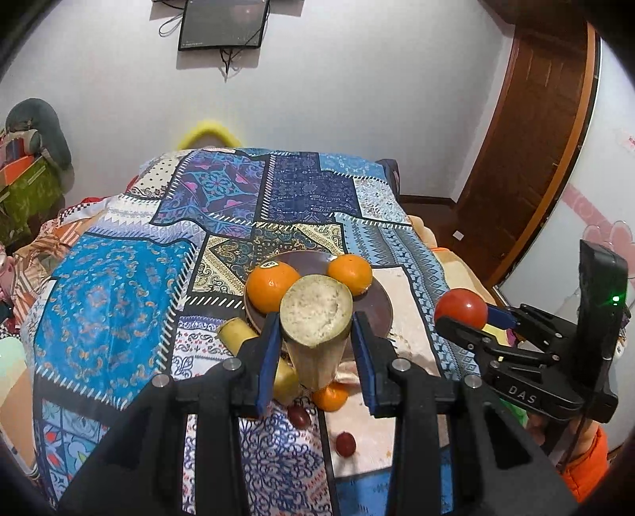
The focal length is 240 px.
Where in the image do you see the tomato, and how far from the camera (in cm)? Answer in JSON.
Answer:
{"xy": [460, 308], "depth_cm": 16.5}

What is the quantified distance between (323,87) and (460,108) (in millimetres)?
1160

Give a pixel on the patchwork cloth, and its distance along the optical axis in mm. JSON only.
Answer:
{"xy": [119, 298], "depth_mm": 222}

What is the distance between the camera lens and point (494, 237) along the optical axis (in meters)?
1.640

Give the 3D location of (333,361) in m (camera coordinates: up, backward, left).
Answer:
(-0.058, -0.125, -0.009)

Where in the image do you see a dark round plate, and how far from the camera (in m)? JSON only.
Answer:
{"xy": [377, 308], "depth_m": 0.324}

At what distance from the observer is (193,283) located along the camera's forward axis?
300 mm

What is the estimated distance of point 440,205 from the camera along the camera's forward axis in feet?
6.878

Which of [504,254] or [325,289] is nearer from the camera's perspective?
[325,289]

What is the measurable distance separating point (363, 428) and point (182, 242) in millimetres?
335

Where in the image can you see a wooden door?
[536,159]

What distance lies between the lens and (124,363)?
187 mm

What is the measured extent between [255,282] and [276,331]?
0.168m

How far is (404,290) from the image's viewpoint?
36.8 cm

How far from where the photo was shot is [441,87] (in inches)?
49.14

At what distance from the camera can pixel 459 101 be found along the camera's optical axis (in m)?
1.357

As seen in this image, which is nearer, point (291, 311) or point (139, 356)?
point (291, 311)

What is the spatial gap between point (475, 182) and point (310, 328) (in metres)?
2.286

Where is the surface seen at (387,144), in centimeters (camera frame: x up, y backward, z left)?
(75.7, -148.6, -46.7)

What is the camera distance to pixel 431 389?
6.1 centimetres

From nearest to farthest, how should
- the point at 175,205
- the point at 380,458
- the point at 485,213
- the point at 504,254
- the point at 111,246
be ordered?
the point at 380,458, the point at 111,246, the point at 175,205, the point at 504,254, the point at 485,213
